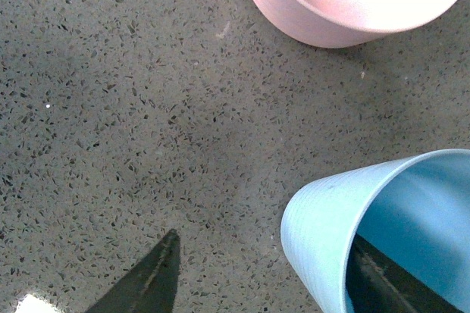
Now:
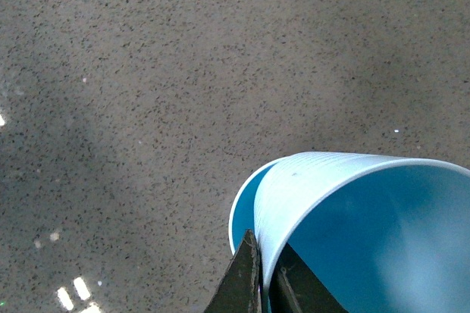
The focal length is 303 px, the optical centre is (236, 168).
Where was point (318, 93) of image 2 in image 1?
out of view
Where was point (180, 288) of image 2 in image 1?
out of view
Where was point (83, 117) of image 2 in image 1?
out of view
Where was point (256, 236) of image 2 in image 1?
moved
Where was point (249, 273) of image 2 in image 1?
on the gripper
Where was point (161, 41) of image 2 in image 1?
out of view
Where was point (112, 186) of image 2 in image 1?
out of view
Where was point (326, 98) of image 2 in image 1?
out of view
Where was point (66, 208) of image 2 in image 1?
out of view
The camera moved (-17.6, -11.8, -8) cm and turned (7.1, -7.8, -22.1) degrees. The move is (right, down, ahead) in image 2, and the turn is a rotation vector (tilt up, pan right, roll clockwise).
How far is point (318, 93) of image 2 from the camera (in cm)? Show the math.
Match in image 1: out of view, so can't triangulate
Depth by eye ≈ 25.0 cm
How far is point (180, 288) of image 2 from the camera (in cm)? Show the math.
Match in image 1: out of view, so can't triangulate
Depth by eye ≈ 22.5 cm
